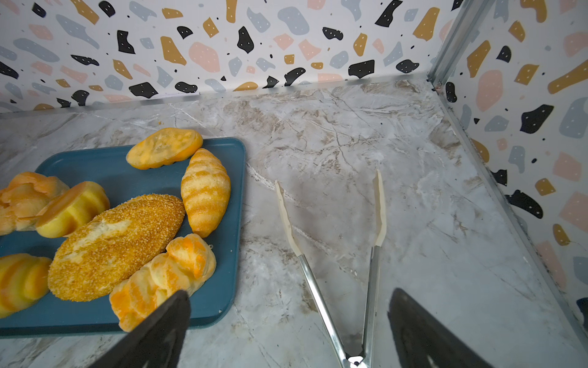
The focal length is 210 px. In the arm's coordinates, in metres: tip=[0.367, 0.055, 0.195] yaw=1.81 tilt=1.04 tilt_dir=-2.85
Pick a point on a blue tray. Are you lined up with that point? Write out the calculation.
Blue tray: at (54, 317)
Spot straight below the gripper: (300, 314)
Error right in the picture ≈ -0.312 m
Error up in the picture ≈ -0.001 m
Picture right, in the arm's axes = (cos(yaw), sin(yaw)) = (cos(1.81), sin(1.81)) = (-0.237, 0.972)
Picture up, in the arm's axes = (-sin(yaw), cos(yaw)) = (-0.972, -0.237)
Move = error right × picture right + error up × picture up = -0.312 × (-0.237, 0.972) + (-0.001) × (-0.972, -0.237) = (0.075, -0.303) m
Target = tip + move = (0.367, 0.055) + (0.075, -0.303) = (0.442, -0.248) m
Distance to move = √(0.075² + (-0.303)²) = 0.312 m
Lined up (within 0.02 m)? 0.312 ≥ 0.02, so no
